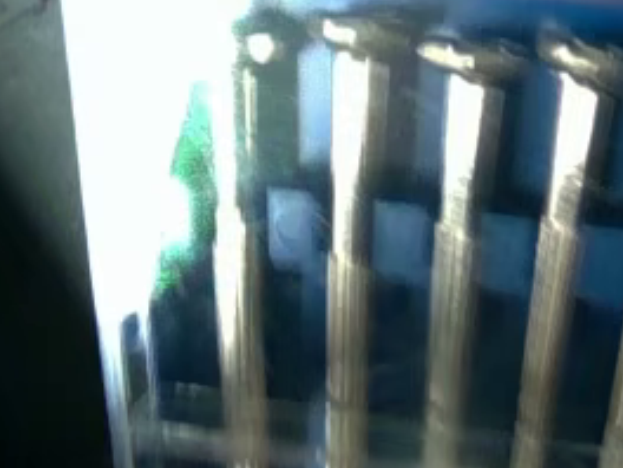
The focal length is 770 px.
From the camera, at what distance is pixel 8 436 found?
139 mm

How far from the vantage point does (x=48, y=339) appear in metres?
0.13

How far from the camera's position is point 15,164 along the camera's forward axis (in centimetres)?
11.9

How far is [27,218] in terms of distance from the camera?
12.2 cm

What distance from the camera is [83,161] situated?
0.379 ft

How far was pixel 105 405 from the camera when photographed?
0.13 meters

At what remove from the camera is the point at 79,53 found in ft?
0.36

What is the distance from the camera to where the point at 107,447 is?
0.437 ft

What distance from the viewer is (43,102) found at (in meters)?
0.12
